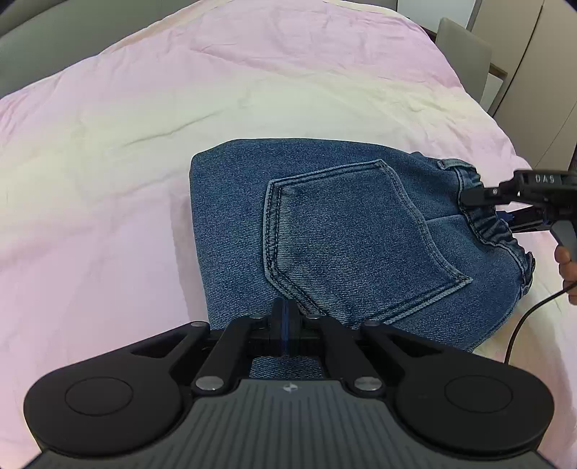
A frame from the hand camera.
Operator: How far would I have to move to get from the chair at (465, 65) to the pink bed cover at (144, 126) in a straight line in mm?
Robot: 1223 millimetres
Operator: Tell me the distance from the camera to the pink bed cover at (144, 126). I need it in mm.
Robot: 276 millimetres
Operator: Distance from the surface at (299, 46) to the surface at (180, 179) in mm?
Robot: 414 millimetres
